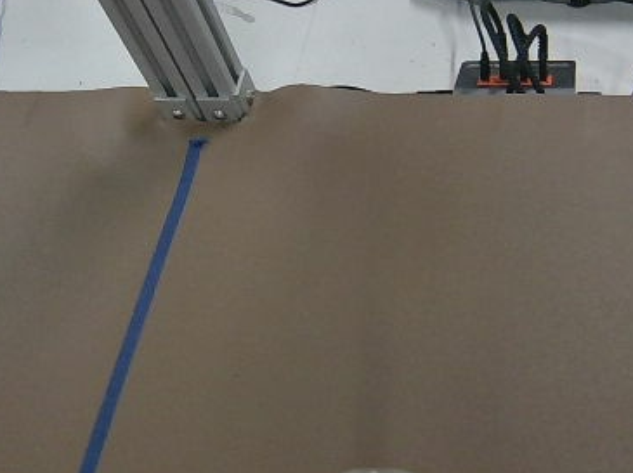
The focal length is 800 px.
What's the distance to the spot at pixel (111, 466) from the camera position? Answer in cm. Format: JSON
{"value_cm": 46.2}
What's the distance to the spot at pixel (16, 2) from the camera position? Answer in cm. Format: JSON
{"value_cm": 90.2}
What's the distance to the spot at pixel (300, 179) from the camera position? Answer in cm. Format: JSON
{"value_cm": 53.4}
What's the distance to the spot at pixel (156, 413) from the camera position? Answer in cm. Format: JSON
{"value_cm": 47.2}
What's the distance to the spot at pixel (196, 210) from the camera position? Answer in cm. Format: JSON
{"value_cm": 54.1}
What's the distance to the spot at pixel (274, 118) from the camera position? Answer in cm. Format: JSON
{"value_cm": 56.3}
